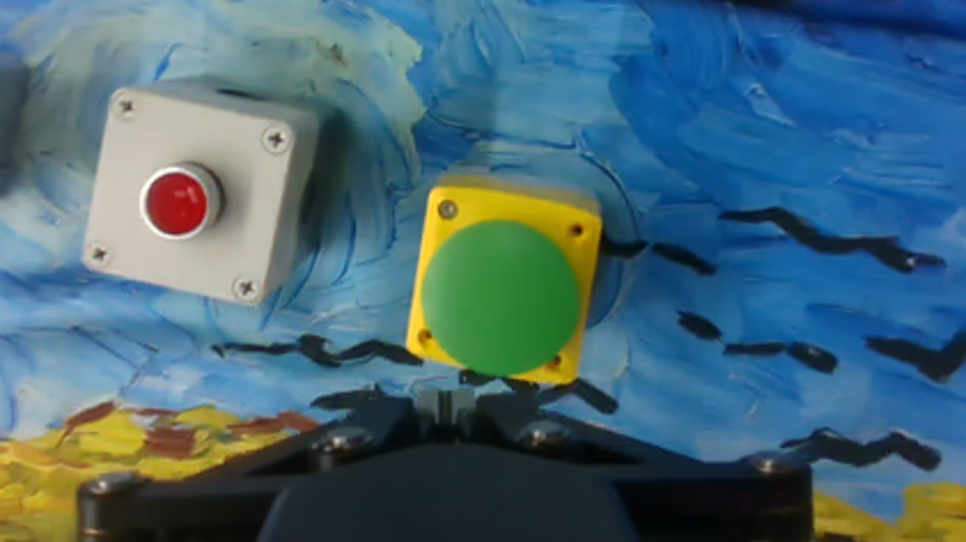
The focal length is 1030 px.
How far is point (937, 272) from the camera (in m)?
0.452
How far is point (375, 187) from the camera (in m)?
0.469
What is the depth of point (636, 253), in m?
0.463
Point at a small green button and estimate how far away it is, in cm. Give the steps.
Pixel: (499, 292)
Endpoints: (466, 231), (534, 366)
Size in pixels = sqrt((534 - 466)**2 + (366 - 231)**2) = 151 px
Actual size ~ 5.6 cm
Distance from the camera = focal length * actual size / size in pixels = 1030 * 5.6 / 151 = 38.2 cm
